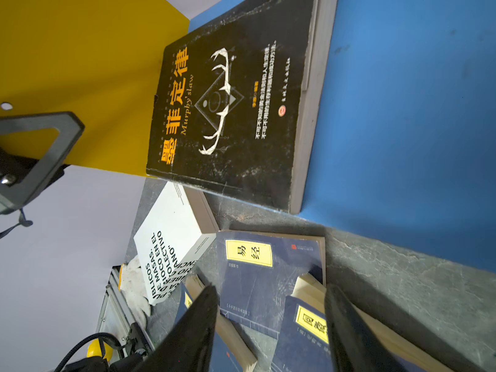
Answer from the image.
Q: Would pushing the navy book @ <261, 262> toward the white book @ <174, 235> send it rightward in this image?
A: No
Q: If the navy book @ <261, 262> and the black book @ <242, 76> were slid sideways until both sat on one line of sight from the camera, which would be hidden behind the other, the black book @ <242, 76> or the navy book @ <261, 262>?
A: The navy book
Q: Seen from the camera, in which direction would pushing the navy book @ <261, 262> sideways first bring it nearer to the white book @ <174, 235>: right or left?
A: Left
